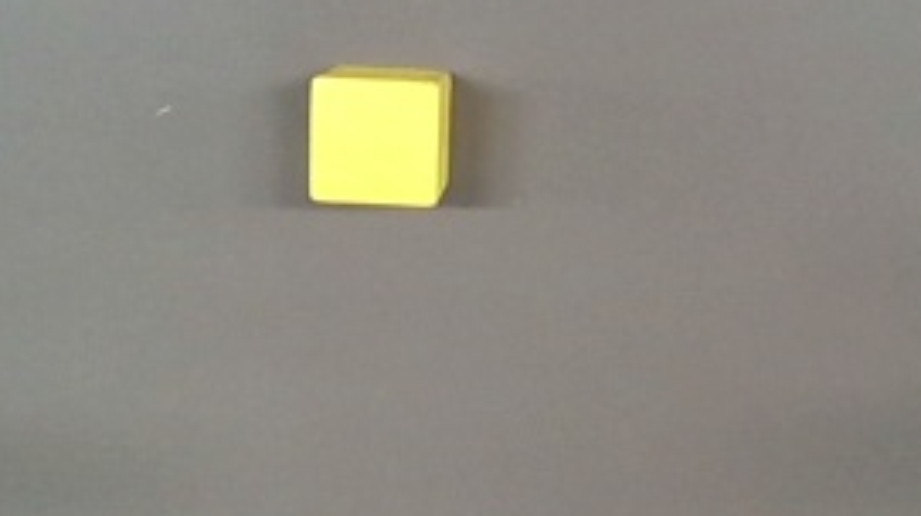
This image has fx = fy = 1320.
**Judging by the image, how wide do you think the yellow block seen at x=378, y=134 is?**
Around 5.7 centimeters across.

**What distance separates the yellow block seen at x=378, y=134 from the camera?**
51.2 centimeters.

